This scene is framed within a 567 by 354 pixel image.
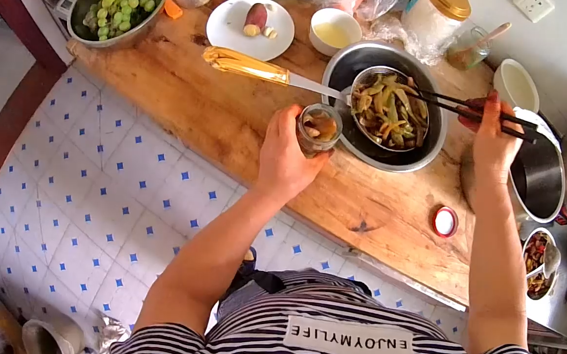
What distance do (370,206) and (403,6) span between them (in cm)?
53.3

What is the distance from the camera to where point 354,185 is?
1.762ft

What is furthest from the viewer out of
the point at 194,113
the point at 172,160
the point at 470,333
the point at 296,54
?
the point at 172,160

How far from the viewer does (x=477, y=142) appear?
32.5 centimetres

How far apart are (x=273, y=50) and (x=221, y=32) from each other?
11.2 centimetres

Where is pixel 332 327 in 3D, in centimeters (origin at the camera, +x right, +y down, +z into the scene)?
(4.5, 15.1, 27.0)

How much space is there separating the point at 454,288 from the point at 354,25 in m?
0.591

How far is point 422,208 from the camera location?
553 millimetres

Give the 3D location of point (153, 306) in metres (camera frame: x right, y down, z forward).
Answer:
(-0.148, 0.145, 0.291)

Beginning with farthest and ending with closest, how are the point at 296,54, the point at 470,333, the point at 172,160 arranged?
1. the point at 172,160
2. the point at 296,54
3. the point at 470,333

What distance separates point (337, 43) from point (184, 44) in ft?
1.010

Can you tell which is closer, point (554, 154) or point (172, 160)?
point (554, 154)

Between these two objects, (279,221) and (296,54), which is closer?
(296,54)

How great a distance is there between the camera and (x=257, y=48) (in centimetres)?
54.6

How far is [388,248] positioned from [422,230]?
0.084 metres

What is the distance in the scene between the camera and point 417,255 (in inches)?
20.96

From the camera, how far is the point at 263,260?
4.346 ft

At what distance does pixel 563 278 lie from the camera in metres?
0.653

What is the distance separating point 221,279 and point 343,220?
25.6cm

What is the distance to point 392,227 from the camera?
21.10 inches

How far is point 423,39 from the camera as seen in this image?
23.98 inches

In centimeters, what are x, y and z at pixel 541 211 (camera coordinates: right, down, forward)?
(62.4, 9.9, 53.0)

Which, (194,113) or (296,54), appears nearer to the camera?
(194,113)
